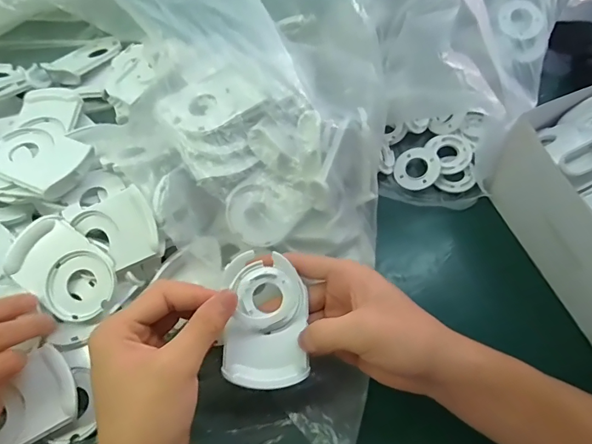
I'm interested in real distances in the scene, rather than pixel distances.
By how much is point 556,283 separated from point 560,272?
0.015 m

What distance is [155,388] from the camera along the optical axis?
0.225 m

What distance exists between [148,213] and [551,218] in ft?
1.054

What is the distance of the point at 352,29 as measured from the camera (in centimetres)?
39.9

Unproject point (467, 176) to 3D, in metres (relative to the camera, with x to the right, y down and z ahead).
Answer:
(0.172, -0.046, 0.417)

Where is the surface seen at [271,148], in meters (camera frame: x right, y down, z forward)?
(-0.020, -0.058, 0.328)

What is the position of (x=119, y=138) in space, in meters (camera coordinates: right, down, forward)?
(-0.154, -0.072, 0.361)

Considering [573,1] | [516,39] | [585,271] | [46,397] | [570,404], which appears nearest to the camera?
[570,404]

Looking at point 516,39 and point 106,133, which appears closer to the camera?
point 106,133

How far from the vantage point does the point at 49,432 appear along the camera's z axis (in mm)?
287

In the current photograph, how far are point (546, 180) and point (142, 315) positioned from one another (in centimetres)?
32.0

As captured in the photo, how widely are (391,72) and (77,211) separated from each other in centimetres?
30.7

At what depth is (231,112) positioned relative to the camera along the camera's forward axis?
32.8 centimetres

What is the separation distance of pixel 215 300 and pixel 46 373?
14.5cm

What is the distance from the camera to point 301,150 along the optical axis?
1.052 feet

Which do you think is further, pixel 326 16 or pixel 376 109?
pixel 326 16

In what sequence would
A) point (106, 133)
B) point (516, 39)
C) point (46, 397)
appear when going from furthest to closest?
point (516, 39)
point (106, 133)
point (46, 397)

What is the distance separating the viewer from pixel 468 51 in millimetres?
374

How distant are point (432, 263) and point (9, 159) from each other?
378 millimetres

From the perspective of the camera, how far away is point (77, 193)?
0.348 m

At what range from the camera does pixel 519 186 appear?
36.8 centimetres

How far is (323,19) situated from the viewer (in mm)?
428

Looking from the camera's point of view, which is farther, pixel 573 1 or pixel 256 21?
pixel 573 1
